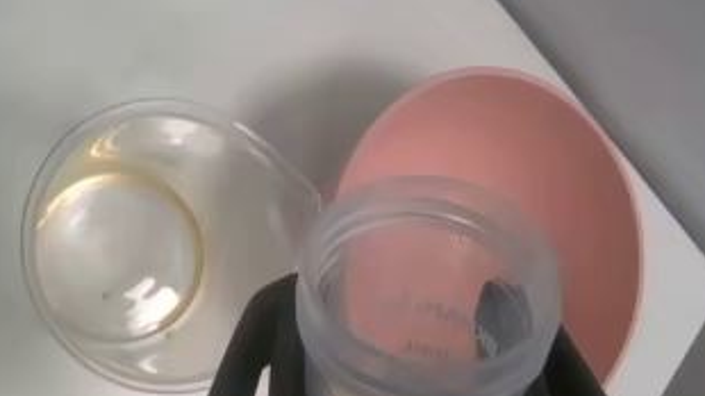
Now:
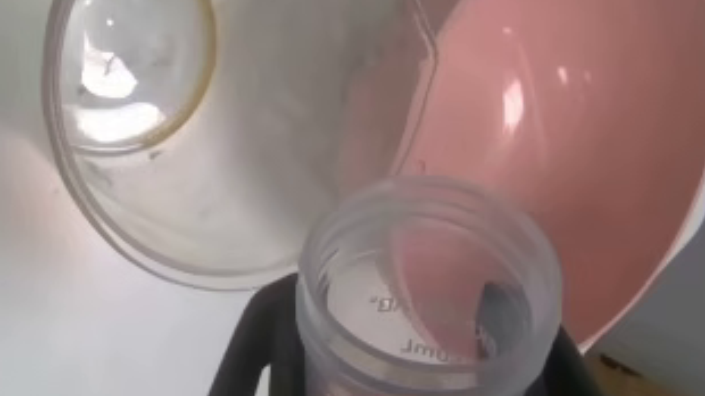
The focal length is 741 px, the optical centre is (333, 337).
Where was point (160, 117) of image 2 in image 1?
[171, 305]
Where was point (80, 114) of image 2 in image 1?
[106, 314]
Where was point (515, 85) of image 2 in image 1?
hidden
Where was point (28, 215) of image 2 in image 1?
out of view
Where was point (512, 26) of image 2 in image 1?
[439, 174]
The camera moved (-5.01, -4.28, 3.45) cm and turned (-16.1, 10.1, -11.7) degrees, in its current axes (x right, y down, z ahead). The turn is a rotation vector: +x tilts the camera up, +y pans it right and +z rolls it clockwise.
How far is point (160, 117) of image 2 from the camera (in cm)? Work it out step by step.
Match in image 1: (171, 305)
Lens distortion: small
Corrected for the turn = (171, 305) rotated by (16.1, -10.1, 11.7) degrees = (46, 29)
Shift in x = 46 - 160 = -114 px
Pixels from centre = 46 - 333 = -287 px
Depth = (focal length * move right - pixels from centre * move ahead) / shift = (741 * (-5.01) - (-287) * 3.45) / (-114) = (-3712.41 - (-990.15)) / (-114) = -2722.26 / (-114) = 23.9 cm
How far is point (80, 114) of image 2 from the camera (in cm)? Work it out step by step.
Match in image 1: (106, 314)
Lens distortion: small
Corrected for the turn = (106, 314) rotated by (16.1, -10.1, 11.7) degrees = (-32, 20)
Shift in x = -32 - 80 = -112 px
Pixels from centre = -32 - 333 = -365 px
Depth = (focal length * move right - pixels from centre * move ahead) / shift = (741 * (-5.01) - (-365) * 3.45) / (-112) = (-3712.41 - (-1259.25)) / (-112) = -2453.16 / (-112) = 21.9 cm
